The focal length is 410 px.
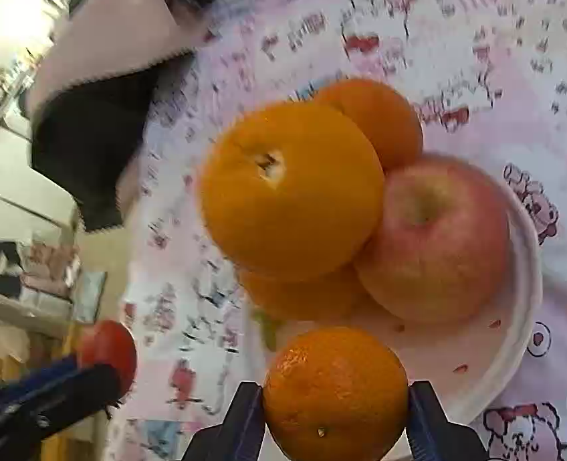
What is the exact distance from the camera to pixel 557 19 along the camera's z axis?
9.25 inches

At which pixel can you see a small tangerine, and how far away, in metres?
[334, 399], 0.097 metres

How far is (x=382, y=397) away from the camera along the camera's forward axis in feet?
0.321

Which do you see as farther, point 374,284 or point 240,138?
point 374,284

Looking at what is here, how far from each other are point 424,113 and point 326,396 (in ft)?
0.828

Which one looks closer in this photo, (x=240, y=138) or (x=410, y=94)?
(x=240, y=138)

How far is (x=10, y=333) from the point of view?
1254mm

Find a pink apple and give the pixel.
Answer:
(434,239)

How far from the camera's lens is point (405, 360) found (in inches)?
8.63

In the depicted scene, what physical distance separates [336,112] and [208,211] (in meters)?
0.067

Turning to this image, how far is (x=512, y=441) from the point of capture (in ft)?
0.517

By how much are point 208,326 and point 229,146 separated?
21.2cm

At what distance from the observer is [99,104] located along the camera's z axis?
19.27 inches

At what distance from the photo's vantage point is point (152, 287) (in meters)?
0.423

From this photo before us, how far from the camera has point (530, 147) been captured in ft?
0.717

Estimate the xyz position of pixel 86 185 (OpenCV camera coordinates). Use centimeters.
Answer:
(-29.2, -7.3, 56.1)

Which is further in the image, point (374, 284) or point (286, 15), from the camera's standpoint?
point (286, 15)

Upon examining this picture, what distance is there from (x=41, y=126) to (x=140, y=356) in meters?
0.316

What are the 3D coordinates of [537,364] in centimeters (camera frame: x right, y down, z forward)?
(12.5, 6.4, 16.8)
